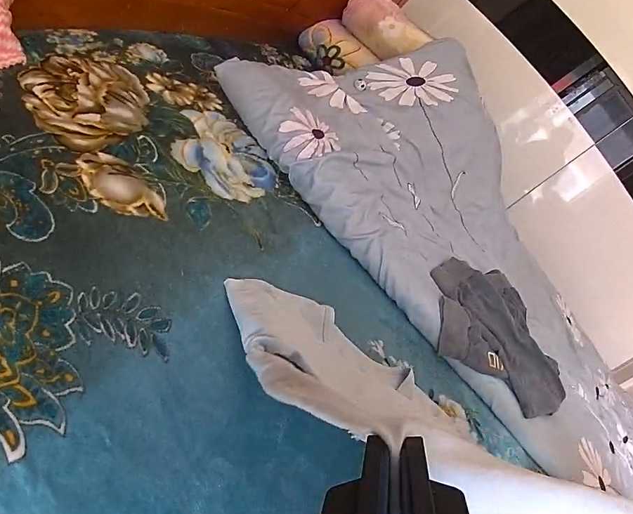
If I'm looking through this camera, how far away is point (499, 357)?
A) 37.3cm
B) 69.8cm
B) 69.8cm
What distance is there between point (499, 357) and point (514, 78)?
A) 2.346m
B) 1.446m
B) 1.446m
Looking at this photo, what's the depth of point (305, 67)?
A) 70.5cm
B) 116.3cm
B) 116.3cm
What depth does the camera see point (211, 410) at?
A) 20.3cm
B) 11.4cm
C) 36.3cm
C) 36.3cm
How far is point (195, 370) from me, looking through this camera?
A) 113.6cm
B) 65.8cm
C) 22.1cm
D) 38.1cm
D) 38.1cm
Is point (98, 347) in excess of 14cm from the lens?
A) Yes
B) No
A) Yes
